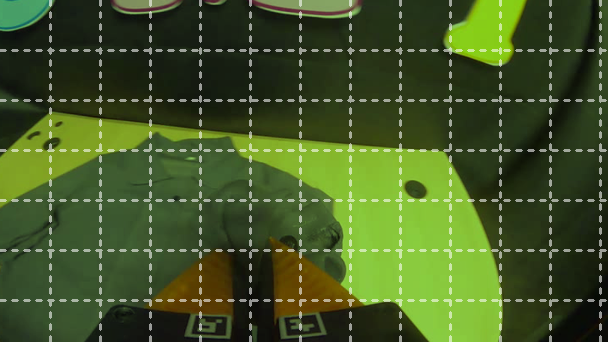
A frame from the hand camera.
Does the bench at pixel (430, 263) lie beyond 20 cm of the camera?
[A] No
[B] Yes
B
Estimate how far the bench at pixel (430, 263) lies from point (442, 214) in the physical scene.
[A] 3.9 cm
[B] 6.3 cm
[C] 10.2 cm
C
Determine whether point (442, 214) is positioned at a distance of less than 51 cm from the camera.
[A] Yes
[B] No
A
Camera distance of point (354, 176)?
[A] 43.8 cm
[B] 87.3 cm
A
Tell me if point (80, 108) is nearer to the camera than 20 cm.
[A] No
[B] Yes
A
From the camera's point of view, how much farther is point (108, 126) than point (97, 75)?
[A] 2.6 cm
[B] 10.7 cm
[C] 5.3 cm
B
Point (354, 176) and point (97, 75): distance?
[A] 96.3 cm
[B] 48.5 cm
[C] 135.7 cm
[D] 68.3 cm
B
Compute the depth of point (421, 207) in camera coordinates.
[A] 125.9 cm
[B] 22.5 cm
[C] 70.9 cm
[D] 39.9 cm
D
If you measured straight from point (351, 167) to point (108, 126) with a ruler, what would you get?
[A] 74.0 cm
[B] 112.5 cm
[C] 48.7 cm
C
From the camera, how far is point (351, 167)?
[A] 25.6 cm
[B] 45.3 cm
B
